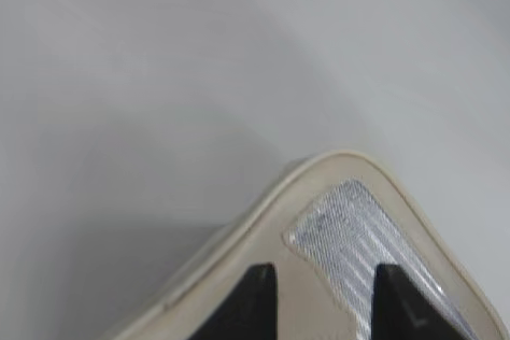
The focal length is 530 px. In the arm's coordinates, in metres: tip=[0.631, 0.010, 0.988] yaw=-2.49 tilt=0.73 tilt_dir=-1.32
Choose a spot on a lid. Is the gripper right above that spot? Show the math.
Lid: at (340, 229)
Going straight down, the gripper lands at: (196, 316)
Offset right in the image: about 0.041 m
Offset up in the image: about 0.035 m
Image right, in the arm's axes = (cos(yaw), sin(yaw)) = (cos(-2.49), sin(-2.49)) = (-0.795, -0.606)
Image up, in the arm's axes = (-sin(yaw), cos(yaw)) = (0.606, -0.795)
Move = offset right * image right + offset up * image up = 0.041 * (-0.795, -0.606) + 0.035 * (0.606, -0.795) = (-0.011, -0.053) m
New position = tip + move = (0.631, 0.010) + (-0.011, -0.053) = (0.620, -0.043) m
Length of the move = sqrt((-0.011)^2 + (-0.053)^2) = 0.054 m
Lined up (within 0.02 m)? 0.054 >= 0.02, so no
